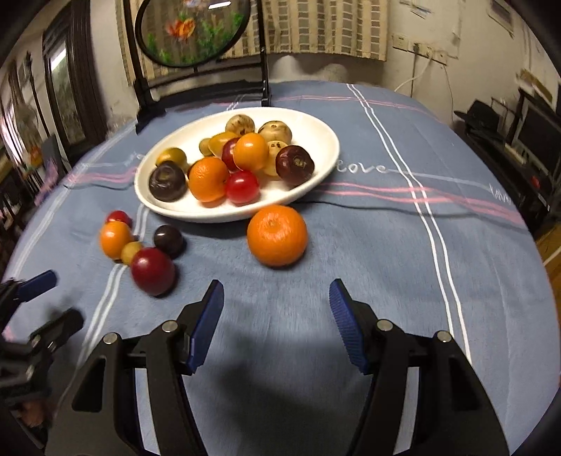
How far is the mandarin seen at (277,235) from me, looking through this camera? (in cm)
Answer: Approx. 14.8 cm
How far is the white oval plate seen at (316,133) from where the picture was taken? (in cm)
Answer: Approx. 26.8 cm
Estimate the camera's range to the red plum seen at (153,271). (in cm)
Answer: Approx. 13.9 cm
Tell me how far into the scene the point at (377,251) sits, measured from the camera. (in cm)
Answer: Approx. 16.6 cm
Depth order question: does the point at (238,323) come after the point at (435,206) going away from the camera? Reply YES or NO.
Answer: NO
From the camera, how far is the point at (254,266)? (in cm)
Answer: Approx. 16.9 cm
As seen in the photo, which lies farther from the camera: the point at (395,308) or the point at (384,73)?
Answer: The point at (384,73)
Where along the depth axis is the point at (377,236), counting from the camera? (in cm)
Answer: Approx. 17.5 cm
